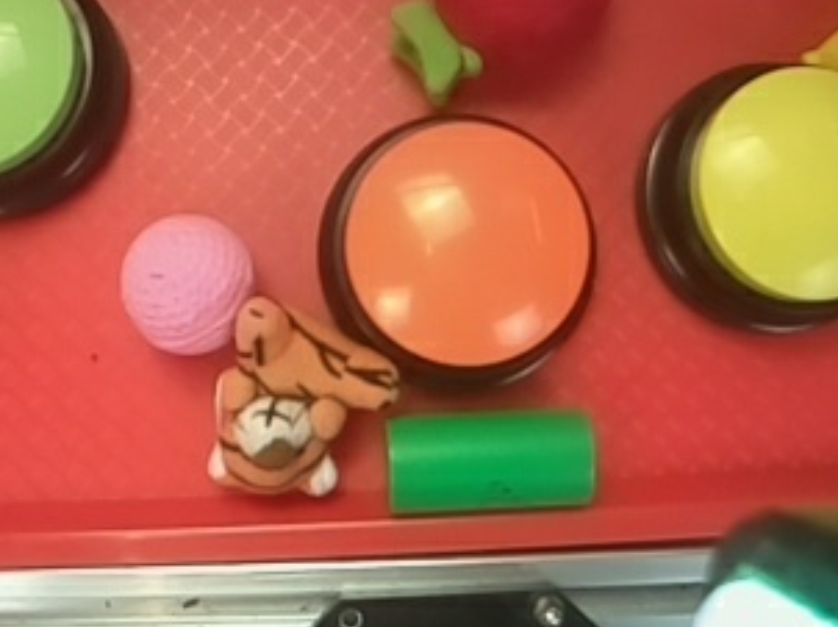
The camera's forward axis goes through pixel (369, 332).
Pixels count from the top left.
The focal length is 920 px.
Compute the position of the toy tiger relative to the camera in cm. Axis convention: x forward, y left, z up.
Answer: (27.1, 2.5, -1.9)
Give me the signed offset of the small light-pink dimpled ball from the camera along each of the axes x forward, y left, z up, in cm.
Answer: (26.3, 5.2, 1.4)
